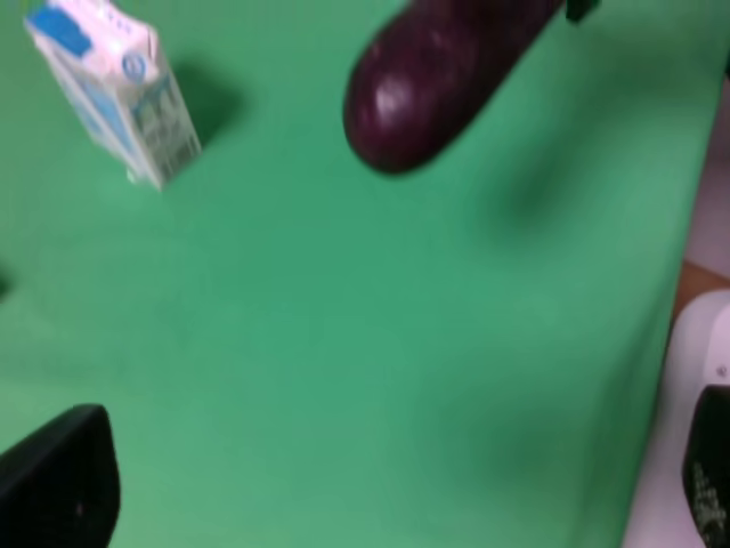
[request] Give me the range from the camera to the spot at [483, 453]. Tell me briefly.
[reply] Roughly 37.0 centimeters from the viewpoint.
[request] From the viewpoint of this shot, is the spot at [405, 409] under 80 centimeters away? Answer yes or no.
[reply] Yes.
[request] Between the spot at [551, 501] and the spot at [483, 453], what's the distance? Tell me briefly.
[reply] Roughly 4.1 centimeters.
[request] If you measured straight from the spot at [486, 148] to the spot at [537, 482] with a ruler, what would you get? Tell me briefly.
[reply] Looks like 20.7 centimeters.
